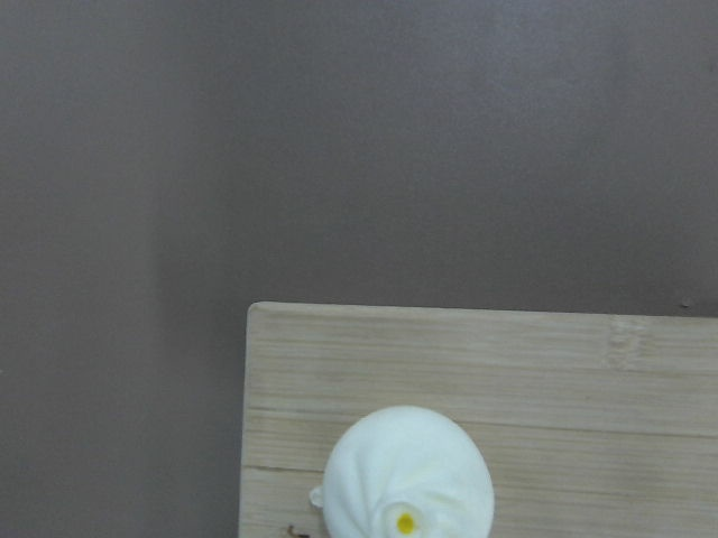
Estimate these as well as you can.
depth to the point at x=410, y=228 - 21.8 cm
the board at x=537, y=358 distance from lens - 19.5 cm
the point at x=343, y=487 observed depth - 17.1 cm
farther of the point at x=443, y=337 and the point at x=33, y=385 - the point at x=33, y=385
distance camera to the point at x=443, y=381 - 19.8 cm
